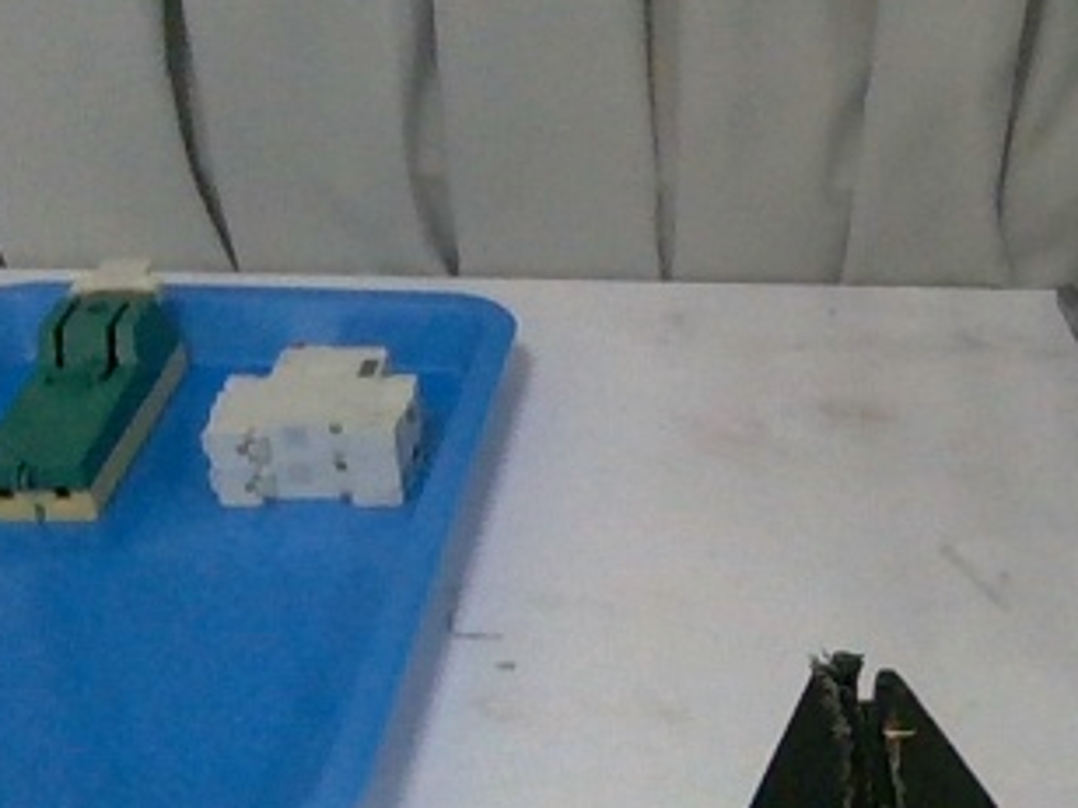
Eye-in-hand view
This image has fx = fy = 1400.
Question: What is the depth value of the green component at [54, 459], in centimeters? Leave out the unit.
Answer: 54.0

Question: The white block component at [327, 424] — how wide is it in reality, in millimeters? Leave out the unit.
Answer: 81

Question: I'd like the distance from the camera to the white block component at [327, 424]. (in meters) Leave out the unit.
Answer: 0.544

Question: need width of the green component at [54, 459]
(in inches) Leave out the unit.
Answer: 2.1

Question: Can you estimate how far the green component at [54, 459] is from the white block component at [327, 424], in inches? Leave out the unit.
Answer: 4.2

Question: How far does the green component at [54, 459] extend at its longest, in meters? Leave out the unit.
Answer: 0.109

